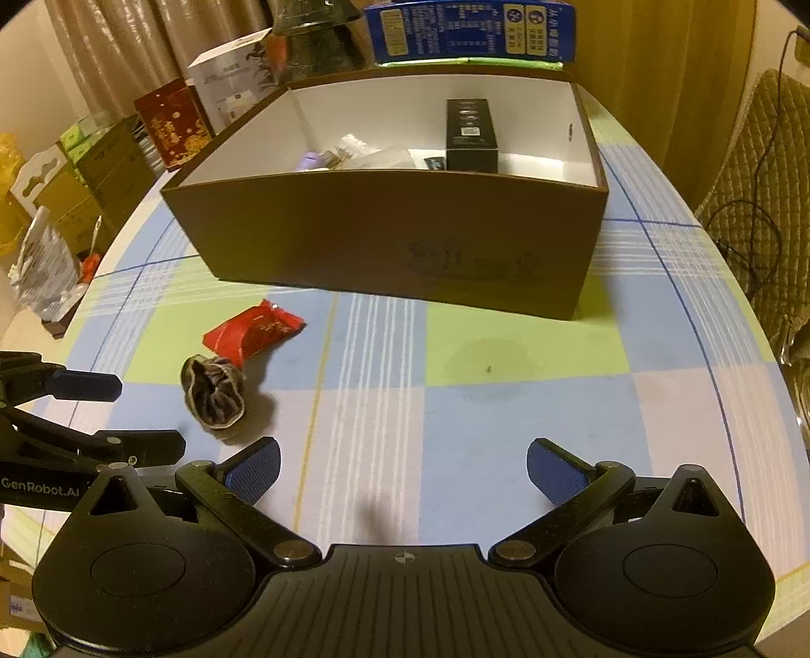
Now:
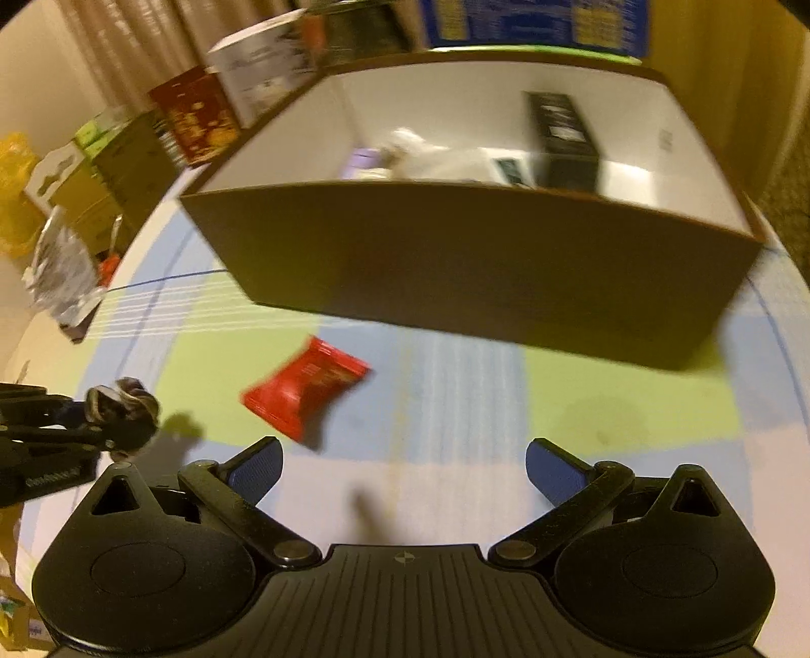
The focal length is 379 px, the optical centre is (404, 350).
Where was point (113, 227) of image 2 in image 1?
[94, 227]
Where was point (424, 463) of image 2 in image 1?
[342, 389]
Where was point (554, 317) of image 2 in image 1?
[444, 271]
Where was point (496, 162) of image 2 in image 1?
[423, 160]
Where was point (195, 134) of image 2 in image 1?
[173, 140]
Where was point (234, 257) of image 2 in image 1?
[204, 241]
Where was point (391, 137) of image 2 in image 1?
[337, 142]
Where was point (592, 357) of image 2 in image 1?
[486, 308]
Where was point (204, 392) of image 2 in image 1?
[175, 349]
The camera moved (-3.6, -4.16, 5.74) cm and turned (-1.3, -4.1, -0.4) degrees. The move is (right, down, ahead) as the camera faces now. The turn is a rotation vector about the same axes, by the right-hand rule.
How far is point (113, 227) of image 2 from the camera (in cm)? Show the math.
Same point in image 1: (94, 227)
Lens distortion: too large to triangulate
Estimated depth ~ 86.5 cm
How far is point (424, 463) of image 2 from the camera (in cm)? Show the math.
Same point in image 1: (342, 389)
Lens distortion: small
With the camera's turn undone = (342, 389) rotated by (1.3, 4.1, 0.4) degrees = (369, 380)
Shift in y = 380 - 463 = -83 px
Pixels from centre = 380 - 350 = 30 px
Depth = (focal length * move down - pixels from centre * move ahead) / shift = (379 * (-4.16) - 30 * 5.74) / (-83) = (-1576.64 - 172.2) / (-83) = -1748.84 / (-83) = 21.1 cm
